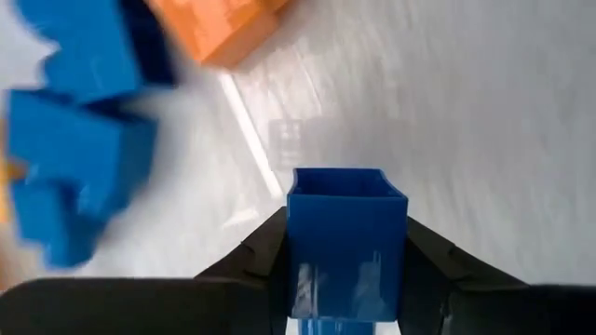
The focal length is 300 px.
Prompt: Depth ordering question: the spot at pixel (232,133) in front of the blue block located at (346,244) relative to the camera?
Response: nope

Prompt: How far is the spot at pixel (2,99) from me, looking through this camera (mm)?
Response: 186 millimetres from the camera.

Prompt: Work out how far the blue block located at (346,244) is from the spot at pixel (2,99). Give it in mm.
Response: My estimate is 235 millimetres.

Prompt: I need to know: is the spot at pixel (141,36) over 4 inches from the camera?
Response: yep

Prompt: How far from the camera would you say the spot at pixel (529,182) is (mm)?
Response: Its depth is about 152 millimetres.

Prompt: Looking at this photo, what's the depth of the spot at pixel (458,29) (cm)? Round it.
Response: The spot at pixel (458,29) sits about 14 centimetres away.

